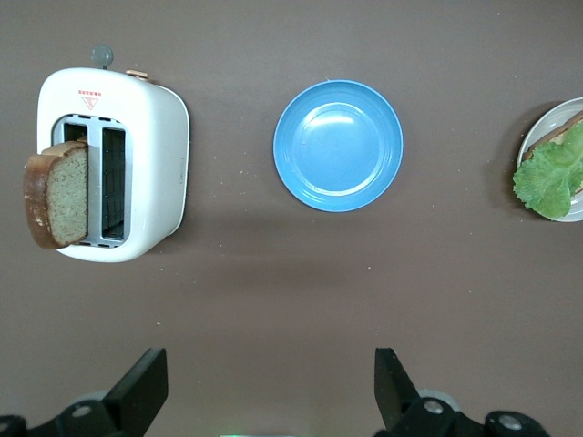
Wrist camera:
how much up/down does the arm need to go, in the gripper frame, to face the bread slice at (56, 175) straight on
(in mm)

In the end effector frame, the vertical misalignment between the approach axis and the bread slice at (56, 175) is 92mm up.

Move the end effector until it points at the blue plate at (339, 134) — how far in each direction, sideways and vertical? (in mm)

To point right at the blue plate, I need to shift 79mm to the right and 165mm up.

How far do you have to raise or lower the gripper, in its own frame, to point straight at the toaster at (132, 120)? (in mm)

For the arm to point straight at the toaster at (132, 120), its up/down shift in the gripper frame is 154mm up.

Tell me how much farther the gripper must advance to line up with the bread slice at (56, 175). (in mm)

The gripper's remaining advance to be level with the bread slice at (56, 175) is 186mm.

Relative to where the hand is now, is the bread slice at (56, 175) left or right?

From the hand's current position, the bread slice at (56, 175) is to the left.

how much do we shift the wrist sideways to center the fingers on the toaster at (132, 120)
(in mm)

The lateral shift required before the jaws line up with the toaster is 168mm to the left.

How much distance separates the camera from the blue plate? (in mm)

Looking through the camera, the blue plate is about 550mm away.

